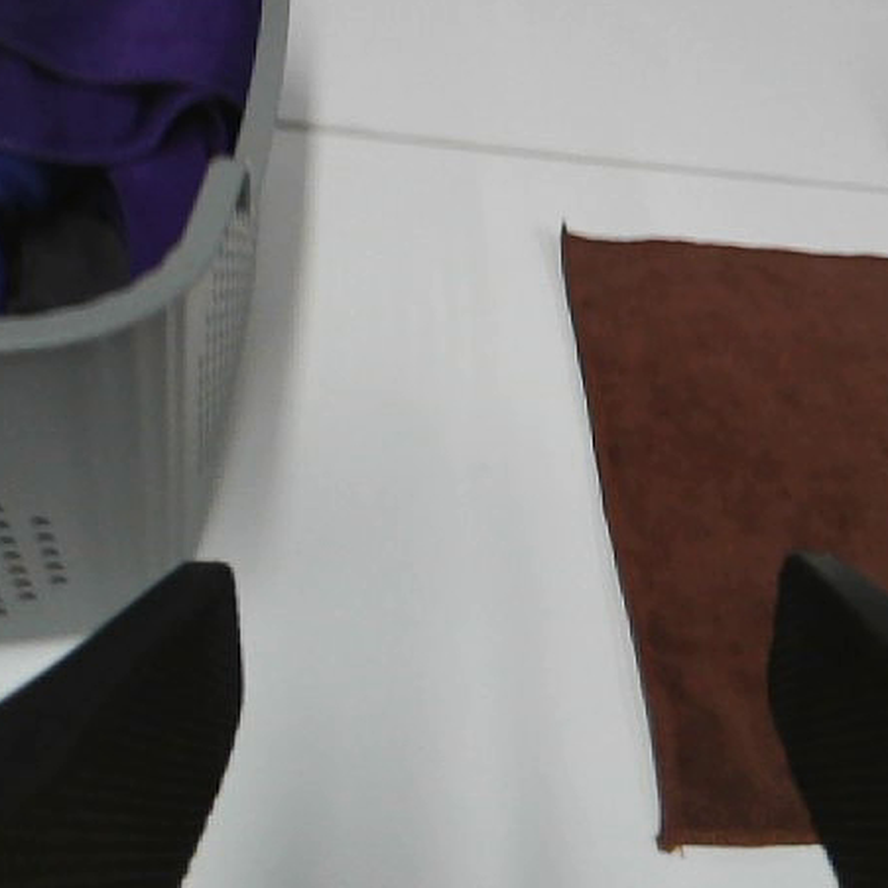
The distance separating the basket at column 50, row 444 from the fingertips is 175 millimetres.
